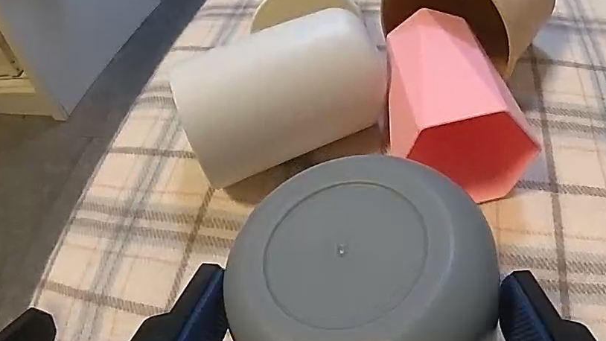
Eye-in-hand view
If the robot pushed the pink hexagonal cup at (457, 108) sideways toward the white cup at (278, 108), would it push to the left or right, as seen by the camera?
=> Left.
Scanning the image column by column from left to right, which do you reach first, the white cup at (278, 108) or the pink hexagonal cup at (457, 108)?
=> The white cup.
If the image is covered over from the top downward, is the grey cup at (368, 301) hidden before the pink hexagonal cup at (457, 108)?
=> No.
